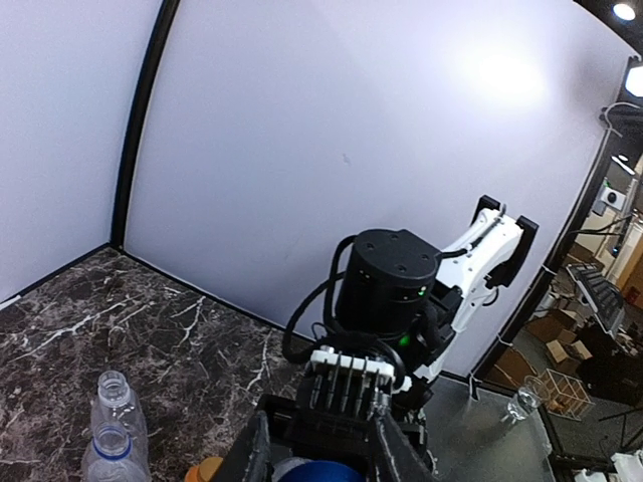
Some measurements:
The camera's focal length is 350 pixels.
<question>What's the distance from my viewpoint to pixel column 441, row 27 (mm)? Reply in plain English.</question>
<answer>It's about 549 mm away.</answer>
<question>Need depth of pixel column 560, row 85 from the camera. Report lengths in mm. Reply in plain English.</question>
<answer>I'd estimate 528 mm.</answer>
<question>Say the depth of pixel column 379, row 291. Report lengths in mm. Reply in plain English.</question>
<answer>It's about 201 mm away.</answer>
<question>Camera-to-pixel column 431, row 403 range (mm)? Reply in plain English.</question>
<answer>Estimated at 683 mm.</answer>
